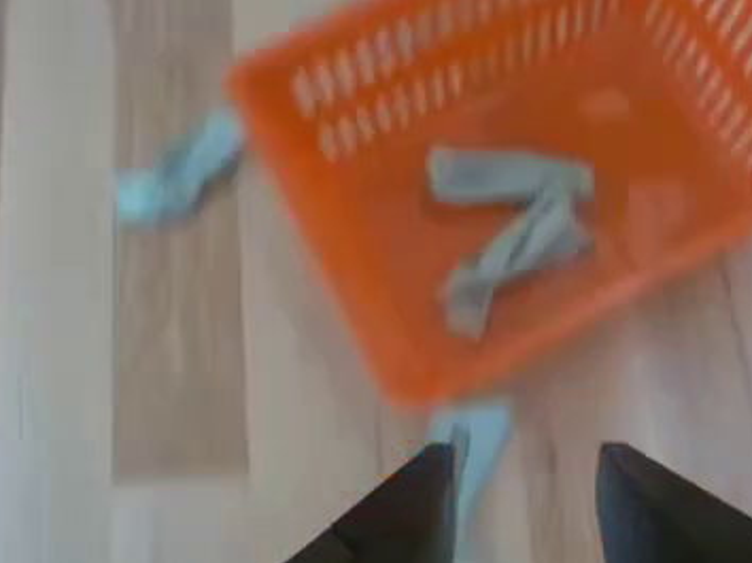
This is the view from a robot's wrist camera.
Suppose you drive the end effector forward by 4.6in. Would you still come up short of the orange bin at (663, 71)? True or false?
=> True
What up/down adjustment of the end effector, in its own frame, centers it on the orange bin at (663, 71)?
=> Up by 2.5in
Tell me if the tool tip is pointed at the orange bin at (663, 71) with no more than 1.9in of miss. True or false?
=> False
